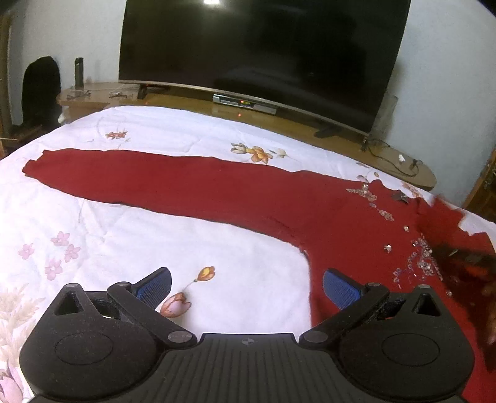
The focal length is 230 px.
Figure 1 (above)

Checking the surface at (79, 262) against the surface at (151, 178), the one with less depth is the surface at (79, 262).
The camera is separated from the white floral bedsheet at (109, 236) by 194 mm.
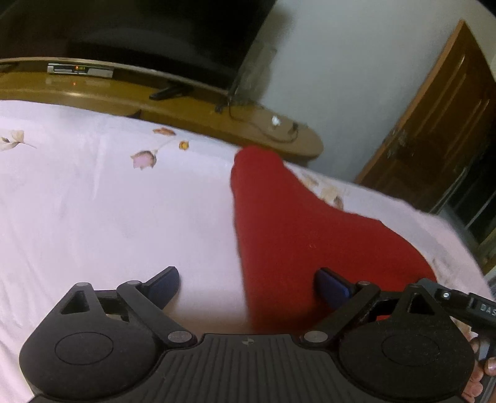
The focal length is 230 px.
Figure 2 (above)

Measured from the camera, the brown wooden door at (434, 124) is 976 mm away.
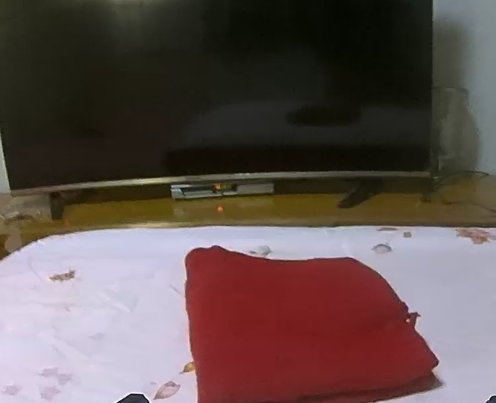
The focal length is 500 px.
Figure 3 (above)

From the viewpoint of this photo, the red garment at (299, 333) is 461 mm away.
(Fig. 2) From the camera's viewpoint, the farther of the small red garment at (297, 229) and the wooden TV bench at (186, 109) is the wooden TV bench.
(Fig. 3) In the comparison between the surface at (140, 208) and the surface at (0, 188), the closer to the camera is the surface at (140, 208).
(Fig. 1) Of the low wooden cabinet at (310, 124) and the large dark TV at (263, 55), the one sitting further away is the low wooden cabinet.
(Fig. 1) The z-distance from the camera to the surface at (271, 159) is 382 mm.
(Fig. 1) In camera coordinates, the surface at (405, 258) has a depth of 256 mm.
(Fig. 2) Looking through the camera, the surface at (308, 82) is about 926 mm away.
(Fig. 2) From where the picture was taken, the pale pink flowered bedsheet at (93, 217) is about 150 mm away.
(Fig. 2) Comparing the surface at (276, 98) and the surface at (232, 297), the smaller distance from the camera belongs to the surface at (232, 297).
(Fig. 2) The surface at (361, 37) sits 760 mm from the camera.
